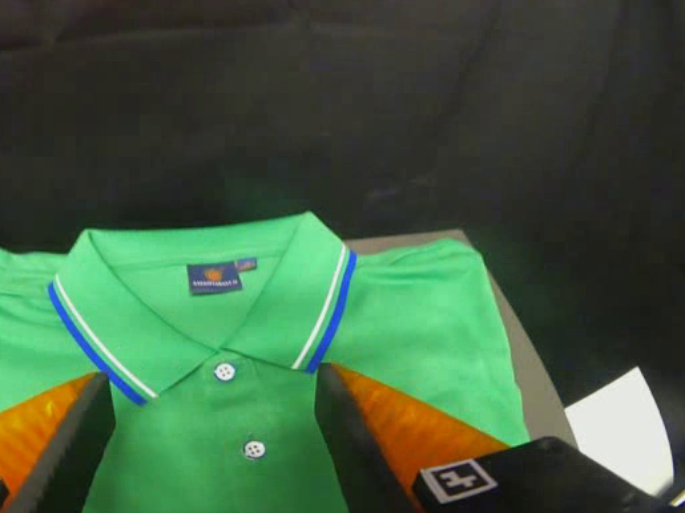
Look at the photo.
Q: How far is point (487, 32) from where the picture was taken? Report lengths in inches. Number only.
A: 19.6
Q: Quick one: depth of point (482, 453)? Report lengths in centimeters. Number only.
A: 9.5
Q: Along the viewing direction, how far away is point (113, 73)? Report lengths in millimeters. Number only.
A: 403
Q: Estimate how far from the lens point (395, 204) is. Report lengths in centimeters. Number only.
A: 69.1
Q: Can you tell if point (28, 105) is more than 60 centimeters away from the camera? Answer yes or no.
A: No.
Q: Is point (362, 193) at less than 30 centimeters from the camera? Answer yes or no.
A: No.
